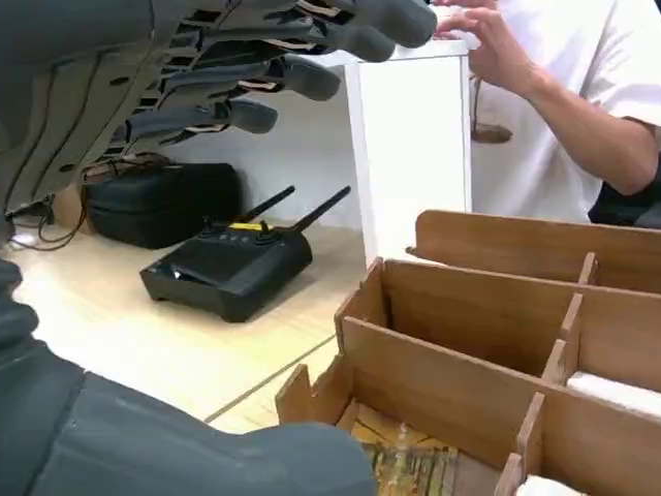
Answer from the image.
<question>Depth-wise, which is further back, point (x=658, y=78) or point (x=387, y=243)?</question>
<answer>point (x=658, y=78)</answer>
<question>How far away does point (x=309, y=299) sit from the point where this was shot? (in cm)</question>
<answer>47</answer>
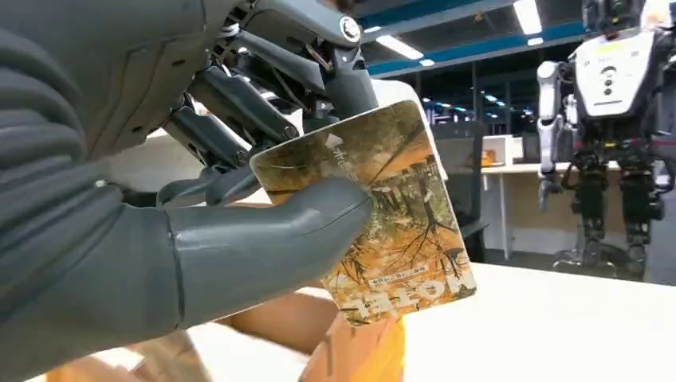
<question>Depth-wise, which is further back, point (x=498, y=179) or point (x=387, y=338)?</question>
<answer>point (x=498, y=179)</answer>
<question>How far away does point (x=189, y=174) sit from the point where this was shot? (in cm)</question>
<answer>85</answer>
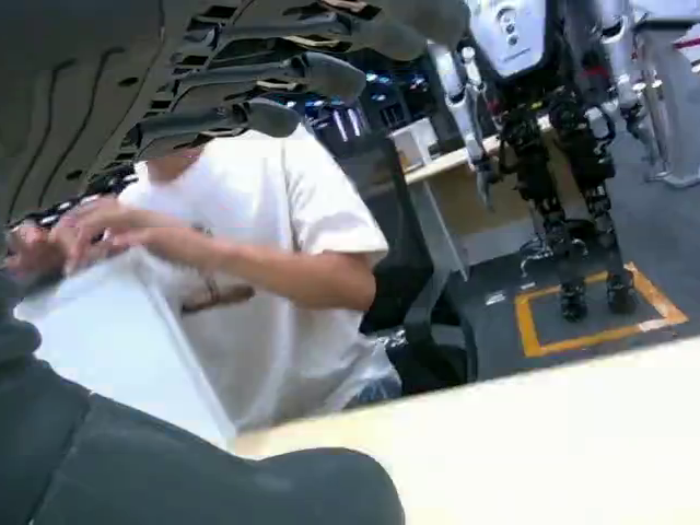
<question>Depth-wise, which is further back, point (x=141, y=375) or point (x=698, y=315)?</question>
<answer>point (x=698, y=315)</answer>
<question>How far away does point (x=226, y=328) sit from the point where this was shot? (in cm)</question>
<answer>73</answer>
